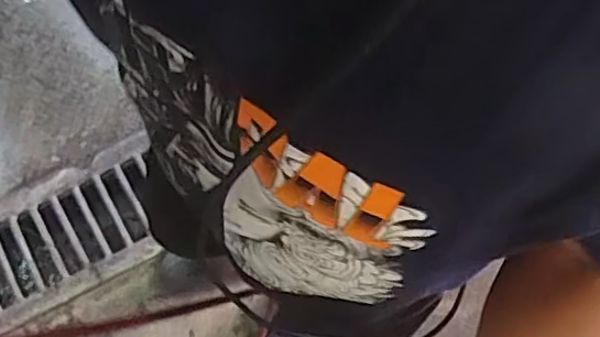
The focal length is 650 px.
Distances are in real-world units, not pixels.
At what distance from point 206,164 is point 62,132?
50.24 inches

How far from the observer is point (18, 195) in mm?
1529

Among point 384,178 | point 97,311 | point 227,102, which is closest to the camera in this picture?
point 384,178

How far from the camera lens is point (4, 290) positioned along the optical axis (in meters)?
1.458

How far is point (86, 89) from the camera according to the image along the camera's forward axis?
63.53 inches

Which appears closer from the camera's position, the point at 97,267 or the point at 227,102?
the point at 227,102

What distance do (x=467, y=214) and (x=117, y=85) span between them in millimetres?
1449

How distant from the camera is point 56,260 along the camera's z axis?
1.485m

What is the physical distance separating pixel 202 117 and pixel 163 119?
0.163 ft

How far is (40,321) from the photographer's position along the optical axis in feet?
4.600

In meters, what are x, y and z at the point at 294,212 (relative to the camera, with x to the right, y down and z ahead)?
(-0.002, 0.024, 0.348)

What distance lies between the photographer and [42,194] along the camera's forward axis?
5.020 feet

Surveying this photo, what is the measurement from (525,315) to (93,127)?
4.340ft

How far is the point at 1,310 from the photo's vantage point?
4.708 ft

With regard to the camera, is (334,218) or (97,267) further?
(97,267)

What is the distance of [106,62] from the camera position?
164.9 cm

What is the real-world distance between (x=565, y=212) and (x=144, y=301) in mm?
1267

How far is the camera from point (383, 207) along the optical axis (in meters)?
0.295

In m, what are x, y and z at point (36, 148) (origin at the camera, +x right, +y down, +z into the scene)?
(-0.615, -0.042, 1.571)

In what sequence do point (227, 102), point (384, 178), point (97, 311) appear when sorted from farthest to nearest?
point (97, 311), point (227, 102), point (384, 178)

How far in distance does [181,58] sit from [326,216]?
0.337 ft

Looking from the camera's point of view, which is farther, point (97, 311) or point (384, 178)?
point (97, 311)

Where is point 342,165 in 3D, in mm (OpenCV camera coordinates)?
(19, -1, 286)
